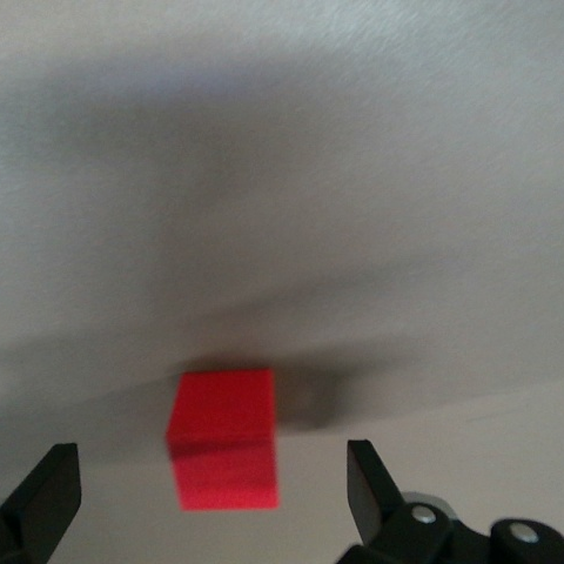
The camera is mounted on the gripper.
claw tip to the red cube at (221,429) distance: 1.8 cm
